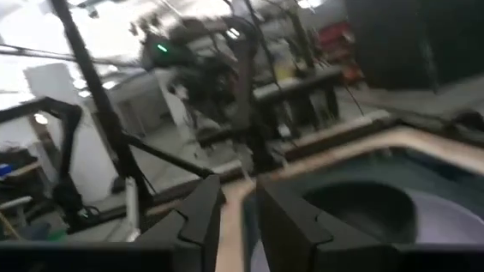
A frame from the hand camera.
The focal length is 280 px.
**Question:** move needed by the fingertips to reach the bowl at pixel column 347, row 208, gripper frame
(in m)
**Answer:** Right 0.168 m, then down 0.158 m, then forward 0.212 m.

